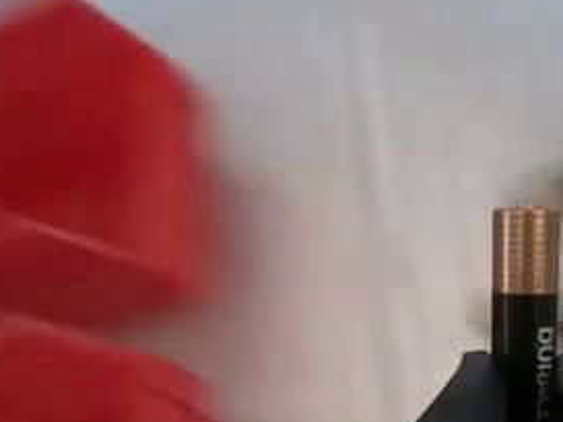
The distance from the surface at (3, 33) to the surface at (312, 260) is 14.3 centimeters.
The depth of the surface at (493, 75) is 28.8 centimeters.
The surface at (184, 361) sits 29.8 centimeters from the camera.
Relative to the camera, the surface at (277, 359) sits at a depth of 27.6 centimeters.
Relative to the camera, the surface at (526, 161) sits at a depth of 26.0 centimeters.
